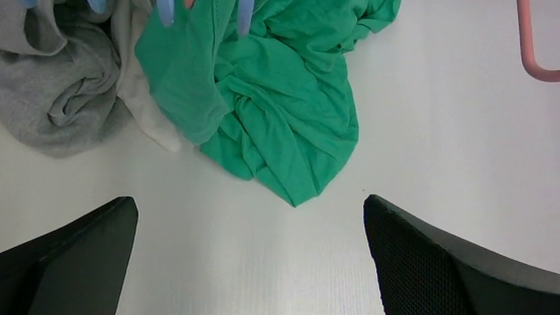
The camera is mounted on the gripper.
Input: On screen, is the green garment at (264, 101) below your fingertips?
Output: No.
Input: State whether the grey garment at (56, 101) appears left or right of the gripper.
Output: Left.
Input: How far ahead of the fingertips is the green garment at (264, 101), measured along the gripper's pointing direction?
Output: 8.3 in.
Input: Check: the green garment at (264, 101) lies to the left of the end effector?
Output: No.
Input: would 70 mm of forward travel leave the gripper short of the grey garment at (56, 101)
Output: Yes.
